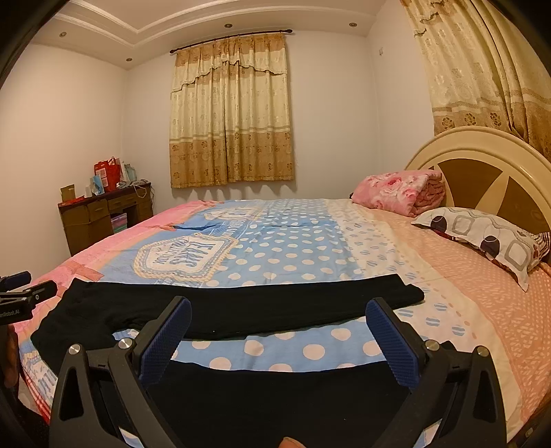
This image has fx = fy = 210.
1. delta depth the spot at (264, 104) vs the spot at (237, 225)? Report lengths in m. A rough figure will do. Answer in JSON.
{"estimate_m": 1.1}
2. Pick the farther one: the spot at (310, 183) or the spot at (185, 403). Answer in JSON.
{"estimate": "spot at (310, 183)"}
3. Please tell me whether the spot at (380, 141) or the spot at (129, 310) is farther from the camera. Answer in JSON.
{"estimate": "spot at (380, 141)"}
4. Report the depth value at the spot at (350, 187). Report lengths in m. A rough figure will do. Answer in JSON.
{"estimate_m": 2.3}
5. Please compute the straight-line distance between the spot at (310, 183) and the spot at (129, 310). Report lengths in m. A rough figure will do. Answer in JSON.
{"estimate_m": 2.2}
